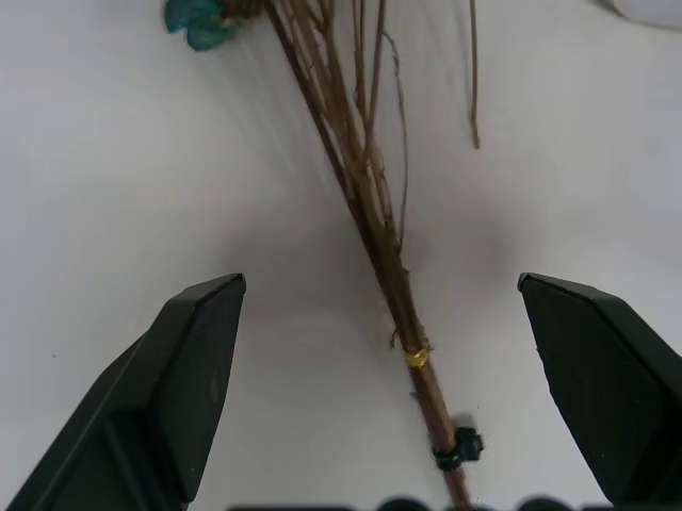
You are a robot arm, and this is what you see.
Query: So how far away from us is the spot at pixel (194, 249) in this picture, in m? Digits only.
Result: 0.121
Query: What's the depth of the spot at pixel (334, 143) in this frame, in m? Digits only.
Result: 0.126
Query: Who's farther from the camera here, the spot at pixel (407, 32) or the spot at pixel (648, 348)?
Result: spot at pixel (407, 32)
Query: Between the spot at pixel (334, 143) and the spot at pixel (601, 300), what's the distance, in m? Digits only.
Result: 0.082
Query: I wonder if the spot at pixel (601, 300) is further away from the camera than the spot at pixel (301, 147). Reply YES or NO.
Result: NO
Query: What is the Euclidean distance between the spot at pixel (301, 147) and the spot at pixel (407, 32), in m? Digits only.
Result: 0.050
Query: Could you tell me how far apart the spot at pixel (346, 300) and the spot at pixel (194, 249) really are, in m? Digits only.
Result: 0.047
